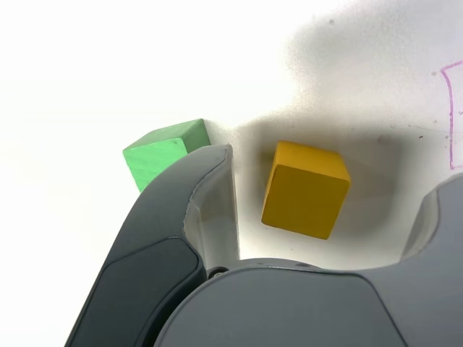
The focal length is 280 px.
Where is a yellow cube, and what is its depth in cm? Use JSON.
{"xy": [305, 190], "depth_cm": 15.2}
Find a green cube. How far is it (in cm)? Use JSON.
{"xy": [163, 153], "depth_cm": 15.9}
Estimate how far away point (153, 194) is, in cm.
9.1
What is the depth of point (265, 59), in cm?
16.6
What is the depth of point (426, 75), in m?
0.15
